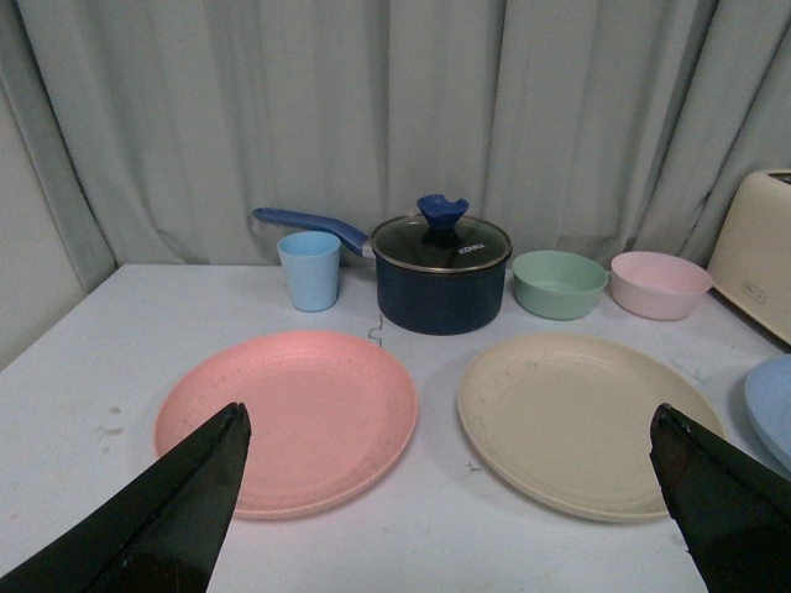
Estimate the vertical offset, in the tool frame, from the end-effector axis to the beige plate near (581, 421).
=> Go 0.248 meters down.
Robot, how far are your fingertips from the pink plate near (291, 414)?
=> I'd put it at 0.385 meters.
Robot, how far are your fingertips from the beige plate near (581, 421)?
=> I'd put it at 0.392 meters.
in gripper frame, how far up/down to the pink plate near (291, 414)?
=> Go 0.252 meters down.
